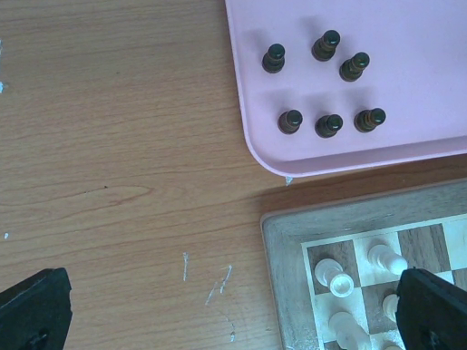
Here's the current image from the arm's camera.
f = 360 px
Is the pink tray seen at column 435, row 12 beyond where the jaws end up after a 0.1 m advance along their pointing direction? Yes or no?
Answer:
Yes
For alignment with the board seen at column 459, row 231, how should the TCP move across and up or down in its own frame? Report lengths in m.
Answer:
0.145 right / 0.064 down
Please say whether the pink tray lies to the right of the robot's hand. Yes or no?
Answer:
Yes
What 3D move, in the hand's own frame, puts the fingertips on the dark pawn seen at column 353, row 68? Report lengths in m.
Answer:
0.080 right / 0.029 up / 0.171 forward
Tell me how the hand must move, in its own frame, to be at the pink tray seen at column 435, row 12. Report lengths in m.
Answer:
0.147 right / 0.064 up / 0.208 forward
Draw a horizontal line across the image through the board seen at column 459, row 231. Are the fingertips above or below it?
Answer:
Below
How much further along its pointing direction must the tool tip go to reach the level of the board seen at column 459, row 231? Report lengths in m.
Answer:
0.116
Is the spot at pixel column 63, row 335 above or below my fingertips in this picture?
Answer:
Below
